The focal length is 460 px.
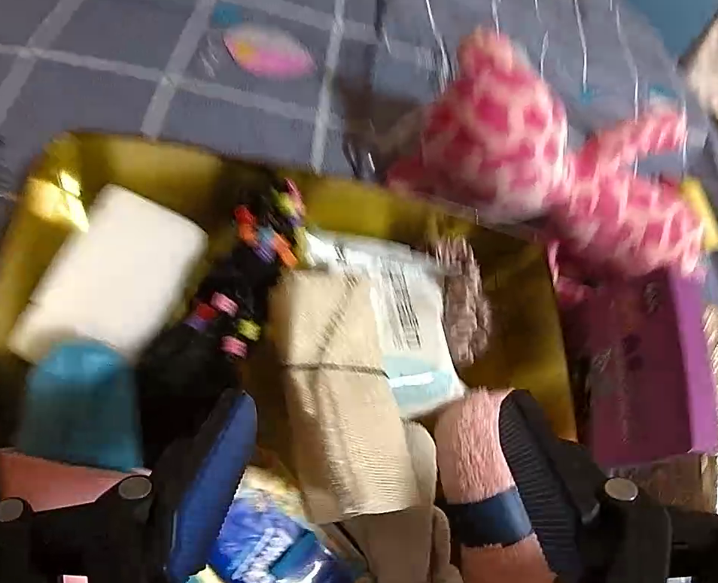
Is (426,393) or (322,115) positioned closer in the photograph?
(426,393)

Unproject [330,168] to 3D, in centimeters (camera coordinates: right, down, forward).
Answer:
(-1.8, -7.6, 28.2)

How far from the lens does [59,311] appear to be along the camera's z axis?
0.17 metres

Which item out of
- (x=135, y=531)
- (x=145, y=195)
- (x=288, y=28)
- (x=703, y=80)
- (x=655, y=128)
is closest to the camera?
(x=135, y=531)

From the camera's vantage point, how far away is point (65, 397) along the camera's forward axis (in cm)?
13.4

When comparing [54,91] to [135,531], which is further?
[54,91]

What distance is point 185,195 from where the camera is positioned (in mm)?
220

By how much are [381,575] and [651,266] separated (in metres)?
0.25

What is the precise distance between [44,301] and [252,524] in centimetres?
12.8

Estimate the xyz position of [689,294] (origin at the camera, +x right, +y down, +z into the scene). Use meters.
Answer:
(0.183, 0.004, 0.210)

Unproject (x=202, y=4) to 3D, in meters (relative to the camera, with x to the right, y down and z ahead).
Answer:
(-0.119, -0.211, 0.282)

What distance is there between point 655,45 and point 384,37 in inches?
26.99

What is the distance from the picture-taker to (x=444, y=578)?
0.572 ft

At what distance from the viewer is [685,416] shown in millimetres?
173

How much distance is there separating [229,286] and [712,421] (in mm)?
250

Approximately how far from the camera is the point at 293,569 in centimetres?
16.4

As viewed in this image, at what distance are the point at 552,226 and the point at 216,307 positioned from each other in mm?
219

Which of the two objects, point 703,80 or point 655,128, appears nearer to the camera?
point 655,128

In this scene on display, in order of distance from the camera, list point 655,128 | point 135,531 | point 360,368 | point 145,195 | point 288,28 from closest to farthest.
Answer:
point 135,531 → point 360,368 → point 145,195 → point 655,128 → point 288,28

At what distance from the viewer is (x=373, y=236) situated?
25.3cm

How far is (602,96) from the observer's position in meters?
0.59

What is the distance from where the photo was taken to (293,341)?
0.18 m

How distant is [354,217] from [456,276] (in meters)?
0.07
